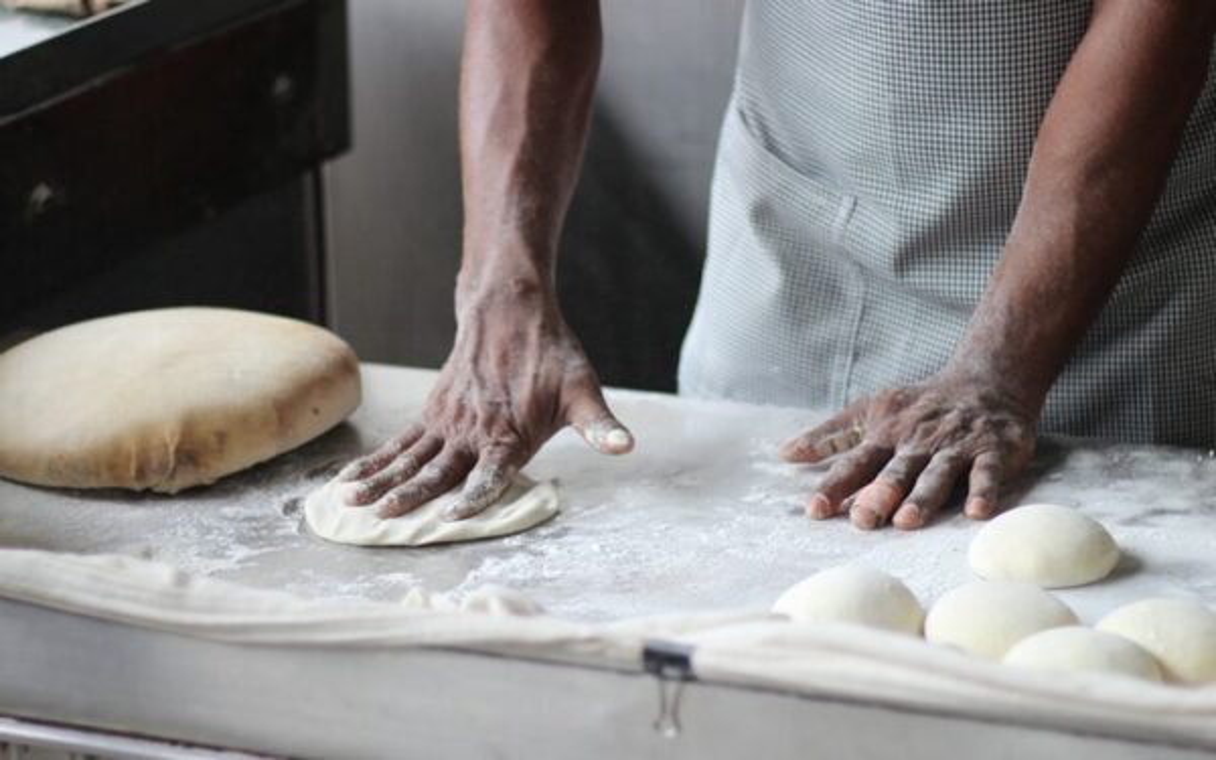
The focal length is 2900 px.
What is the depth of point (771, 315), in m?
2.231
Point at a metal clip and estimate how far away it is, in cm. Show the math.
Location: (669, 681)
Edge pixels: (667, 641), (669, 738)
Span in pixels = √((669 − 667)² + (738 − 641)²) = 97 px
Actual span ≈ 5.1 cm
Distance = focal length × actual span ÷ span in pixels = 2900 × 5.1 ÷ 97 = 152.5 cm
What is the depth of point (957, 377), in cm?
193.0
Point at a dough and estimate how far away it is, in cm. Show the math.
Location: (428, 517)
Edge pixels: (309, 523), (558, 509)
Span in pixels = √((558 − 309)² + (523 − 509)²) = 249 px
Actual span ≈ 16.0 cm
Distance = focal length × actual span ÷ span in pixels = 2900 × 16.0 ÷ 249 = 186.3 cm
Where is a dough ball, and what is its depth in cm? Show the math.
Location: (1083, 653)
Edge pixels: (1010, 649), (1156, 661)
Span in pixels = √((1156 − 1010)² + (661 − 649)²) = 146 px
Actual span ≈ 8.1 cm
Distance = focal length × actual span ÷ span in pixels = 2900 × 8.1 ÷ 146 = 160.9 cm
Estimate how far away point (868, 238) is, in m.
2.144
